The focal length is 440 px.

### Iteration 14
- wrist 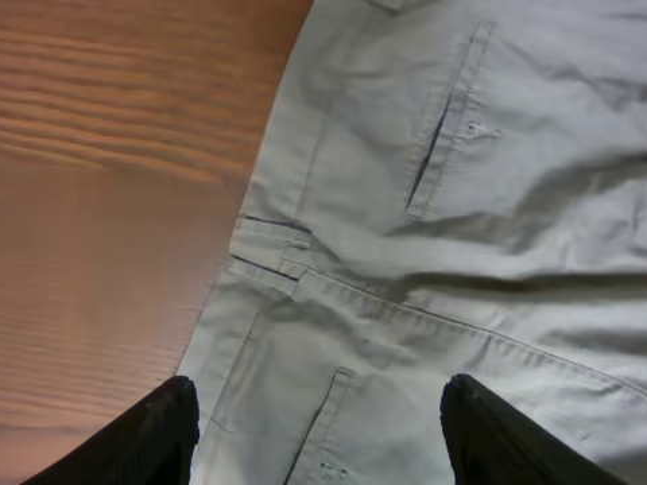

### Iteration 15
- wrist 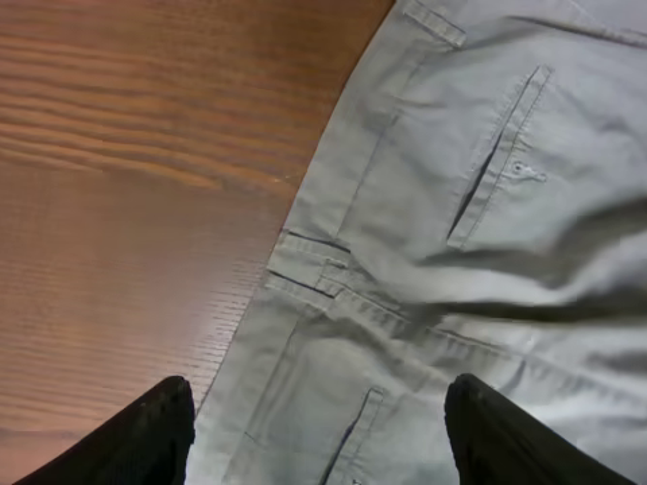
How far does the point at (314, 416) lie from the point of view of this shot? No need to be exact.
around 32 centimeters
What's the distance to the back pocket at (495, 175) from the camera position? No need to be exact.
around 30 centimeters
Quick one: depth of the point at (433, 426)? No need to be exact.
around 32 centimeters
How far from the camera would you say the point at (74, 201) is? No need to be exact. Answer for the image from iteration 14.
around 29 centimeters
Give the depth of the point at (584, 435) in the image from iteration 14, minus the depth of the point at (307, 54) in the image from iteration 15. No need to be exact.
5 centimeters
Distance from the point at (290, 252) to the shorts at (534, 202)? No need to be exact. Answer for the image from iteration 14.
around 18 centimeters
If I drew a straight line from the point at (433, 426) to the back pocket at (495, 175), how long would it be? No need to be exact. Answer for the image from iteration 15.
around 19 centimeters
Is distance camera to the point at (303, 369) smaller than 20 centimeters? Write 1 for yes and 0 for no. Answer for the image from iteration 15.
0
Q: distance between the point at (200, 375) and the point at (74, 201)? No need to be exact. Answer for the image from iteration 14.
around 15 centimeters
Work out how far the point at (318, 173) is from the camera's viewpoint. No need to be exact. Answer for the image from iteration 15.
around 30 centimeters
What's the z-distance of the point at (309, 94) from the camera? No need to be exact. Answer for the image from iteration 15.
around 29 centimeters
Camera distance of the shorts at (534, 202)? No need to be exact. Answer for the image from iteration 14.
around 31 centimeters
